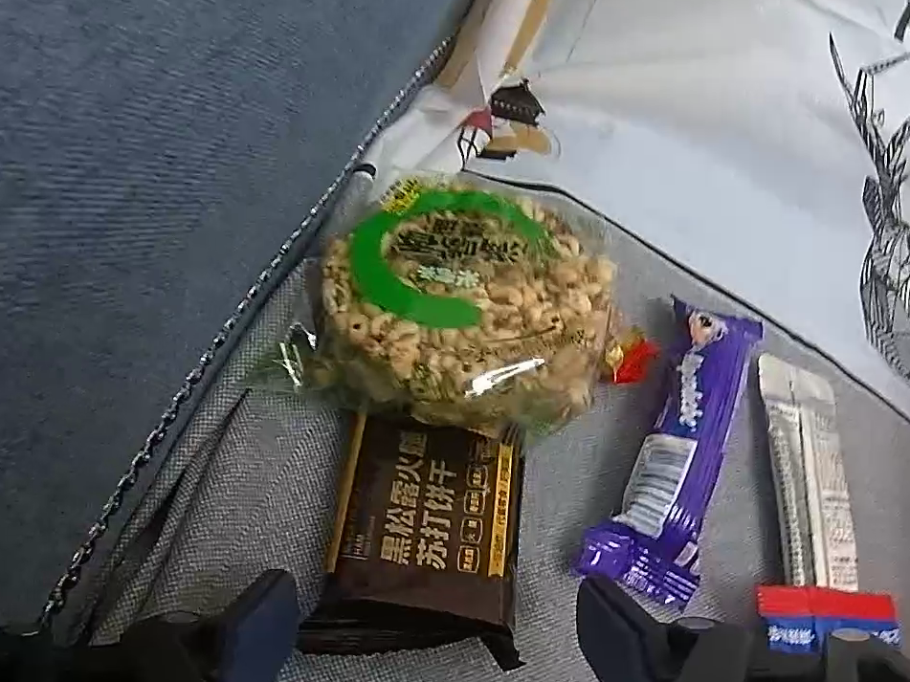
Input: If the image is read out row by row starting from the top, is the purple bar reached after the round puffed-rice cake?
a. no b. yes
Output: b.
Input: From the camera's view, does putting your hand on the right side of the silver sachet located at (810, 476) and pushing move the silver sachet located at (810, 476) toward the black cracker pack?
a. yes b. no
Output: a.
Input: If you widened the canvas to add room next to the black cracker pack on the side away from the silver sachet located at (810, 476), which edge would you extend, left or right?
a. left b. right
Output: a.
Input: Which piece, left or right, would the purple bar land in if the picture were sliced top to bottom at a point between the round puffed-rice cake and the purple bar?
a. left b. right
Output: b.
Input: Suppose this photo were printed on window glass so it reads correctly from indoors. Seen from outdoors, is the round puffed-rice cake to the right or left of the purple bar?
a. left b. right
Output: b.
